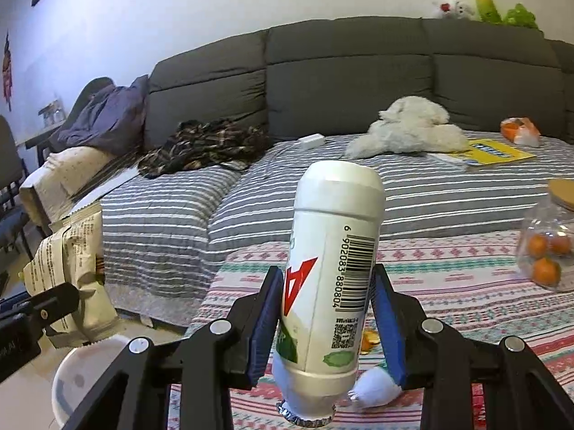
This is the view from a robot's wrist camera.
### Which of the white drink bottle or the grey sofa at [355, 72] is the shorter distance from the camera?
the white drink bottle

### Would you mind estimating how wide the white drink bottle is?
0.032 m

